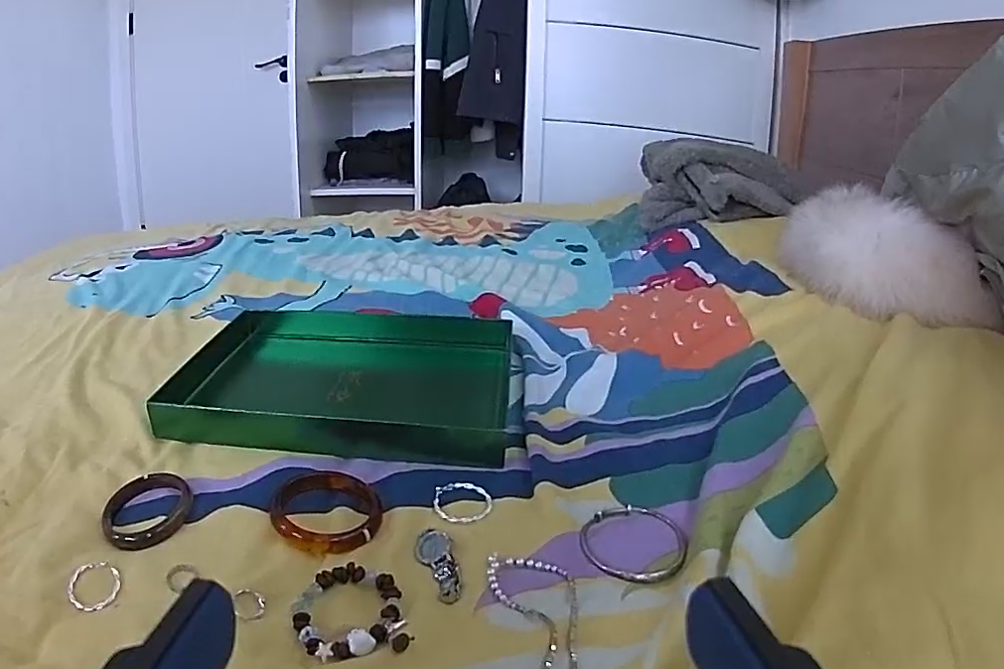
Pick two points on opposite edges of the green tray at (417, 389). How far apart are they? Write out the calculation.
Actual size: about 31.3 cm
Edges: (177, 373), (508, 394)
Size in the image = sqrt((508 - 177)^2 + (394 - 373)^2) = 332 px
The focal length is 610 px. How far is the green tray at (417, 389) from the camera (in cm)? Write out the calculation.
Distance from the camera = focal length * actual size / size in the image = 610 * 31.3 / 332 = 57.5 cm
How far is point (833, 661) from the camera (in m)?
0.223
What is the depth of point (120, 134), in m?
2.270
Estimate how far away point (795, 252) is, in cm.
57.5
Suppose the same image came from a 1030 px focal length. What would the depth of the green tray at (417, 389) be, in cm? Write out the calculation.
Distance from the camera = focal length * actual size / size in the image = 1030 * 31.3 / 332 = 97.1 cm
